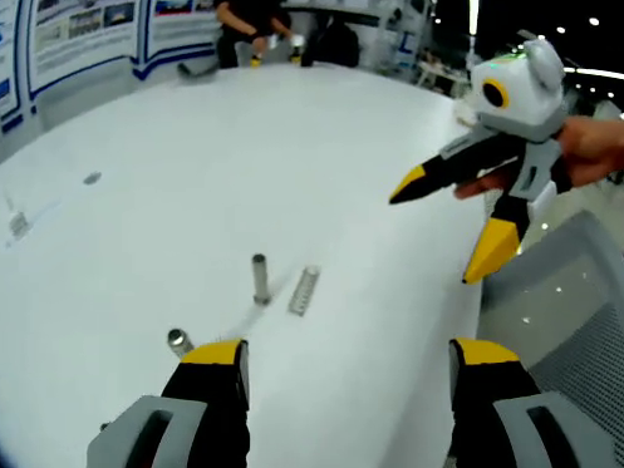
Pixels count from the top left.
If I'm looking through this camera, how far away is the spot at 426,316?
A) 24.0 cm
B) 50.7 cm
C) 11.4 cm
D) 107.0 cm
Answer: A
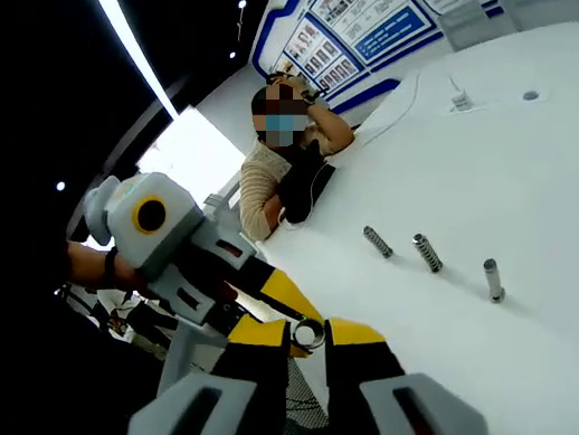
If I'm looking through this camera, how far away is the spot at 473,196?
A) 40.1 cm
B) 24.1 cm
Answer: B
